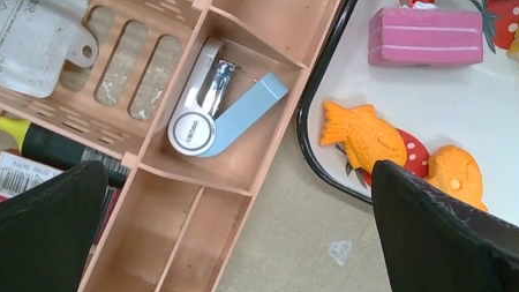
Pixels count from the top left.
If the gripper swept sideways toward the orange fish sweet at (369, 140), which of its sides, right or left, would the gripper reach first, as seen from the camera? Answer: left
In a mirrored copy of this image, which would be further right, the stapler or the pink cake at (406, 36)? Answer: the stapler
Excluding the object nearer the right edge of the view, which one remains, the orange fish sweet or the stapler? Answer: the stapler
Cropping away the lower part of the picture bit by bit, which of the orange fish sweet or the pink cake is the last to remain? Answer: the pink cake
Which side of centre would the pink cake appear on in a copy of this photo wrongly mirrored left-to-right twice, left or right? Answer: right
